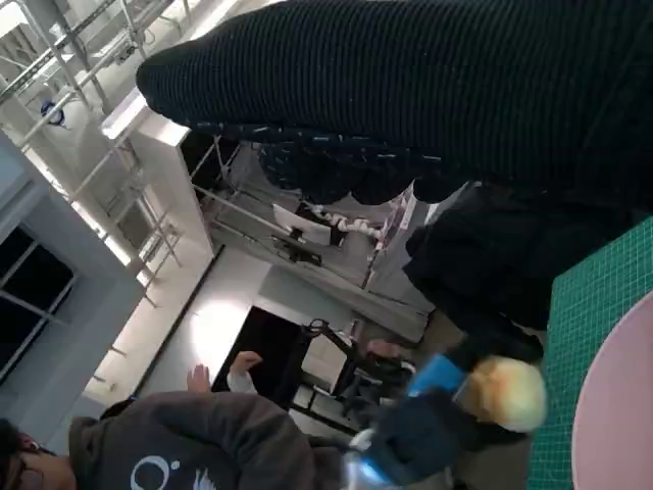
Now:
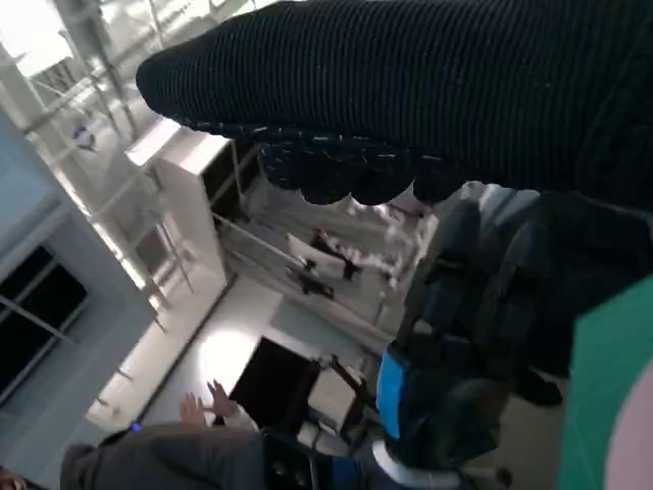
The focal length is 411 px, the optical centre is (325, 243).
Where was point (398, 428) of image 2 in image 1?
moved
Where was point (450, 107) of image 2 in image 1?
on the gripper
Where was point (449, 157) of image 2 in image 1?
on the gripper
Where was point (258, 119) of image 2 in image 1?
on the gripper
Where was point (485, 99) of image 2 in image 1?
on the gripper
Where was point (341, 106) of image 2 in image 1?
on the gripper
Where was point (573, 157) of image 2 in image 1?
on the gripper
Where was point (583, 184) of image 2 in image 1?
on the gripper
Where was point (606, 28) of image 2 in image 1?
on the gripper
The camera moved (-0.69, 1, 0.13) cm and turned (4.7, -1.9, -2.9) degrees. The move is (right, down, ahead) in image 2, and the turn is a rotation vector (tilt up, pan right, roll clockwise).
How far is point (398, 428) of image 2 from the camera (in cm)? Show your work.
In image 1: it moved, so can't triangulate
Estimated depth ≈ 21.1 cm
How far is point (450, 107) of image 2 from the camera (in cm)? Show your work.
In image 1: it moves with the camera, so can't triangulate
Estimated depth ≈ 5.8 cm
